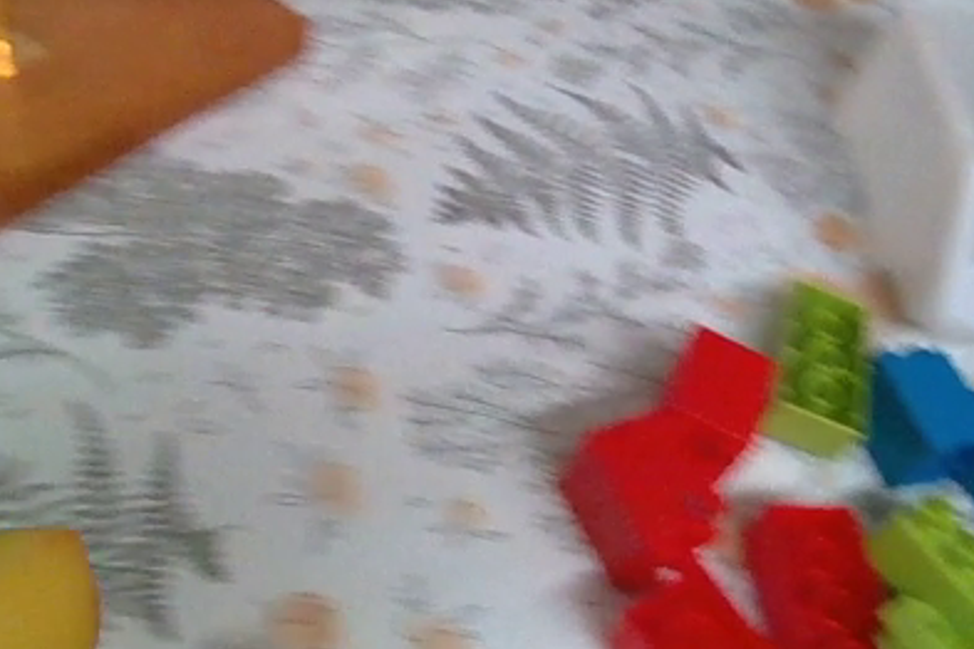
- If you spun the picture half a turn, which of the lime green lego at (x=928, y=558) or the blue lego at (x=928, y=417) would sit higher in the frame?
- the lime green lego
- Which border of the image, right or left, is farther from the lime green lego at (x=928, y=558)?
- left
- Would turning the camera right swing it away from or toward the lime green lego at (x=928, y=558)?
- toward
